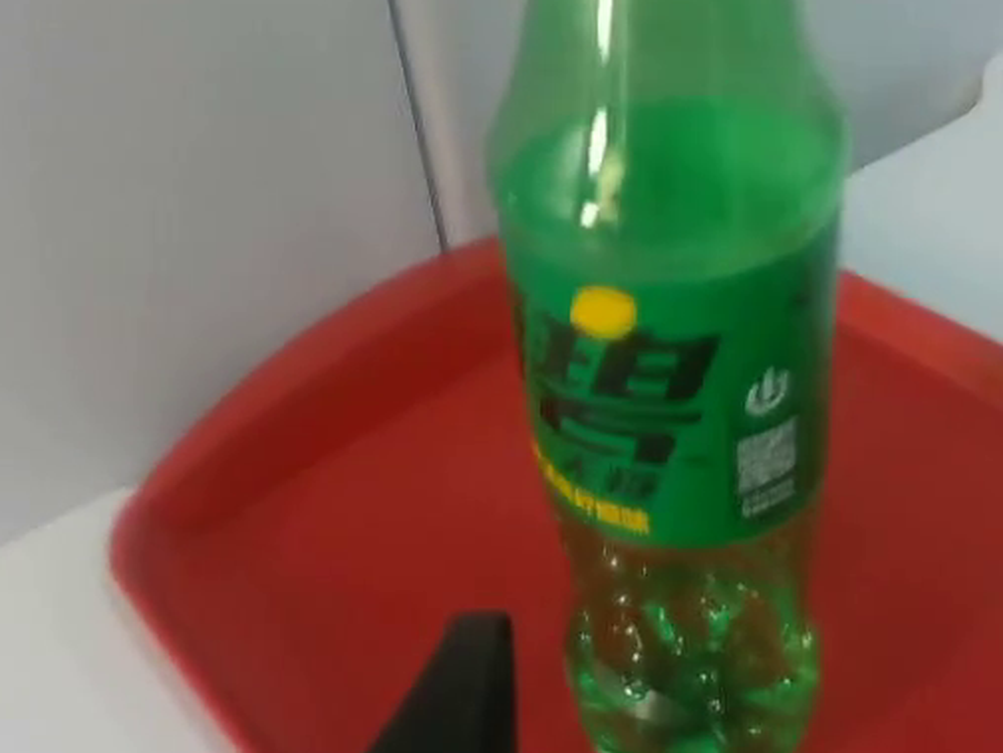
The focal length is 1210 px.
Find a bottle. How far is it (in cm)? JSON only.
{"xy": [668, 150], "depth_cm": 18.8}
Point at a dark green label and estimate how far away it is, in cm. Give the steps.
Location: (678, 392)
Edge pixels: (528, 404), (827, 381)
Size in pixels = √((827 - 528)² + (404 - 381)²) = 300 px
Physical size ≈ 5.5 cm
Depth = focal length × physical size / size in pixels = 1210 × 5.5 / 300 = 22.2 cm
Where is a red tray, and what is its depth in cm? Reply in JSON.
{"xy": [354, 501], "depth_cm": 38.8}
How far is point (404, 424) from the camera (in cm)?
41.3
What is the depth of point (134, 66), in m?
0.337
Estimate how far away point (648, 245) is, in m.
0.191
